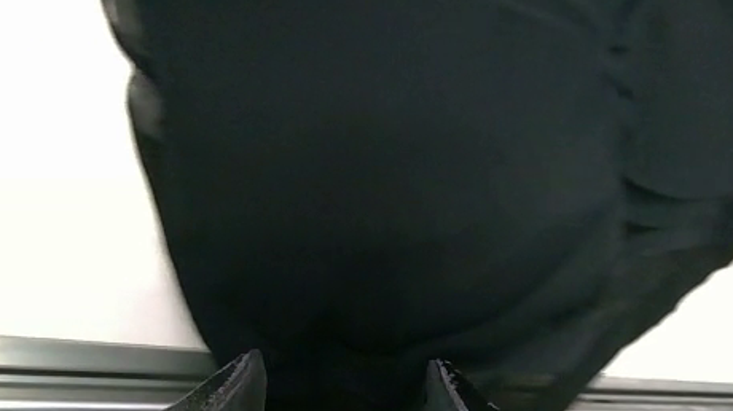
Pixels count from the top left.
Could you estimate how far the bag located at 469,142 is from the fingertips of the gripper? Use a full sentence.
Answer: The straight-line distance between the gripper tips and the bag located at 469,142 is 8.2 centimetres.
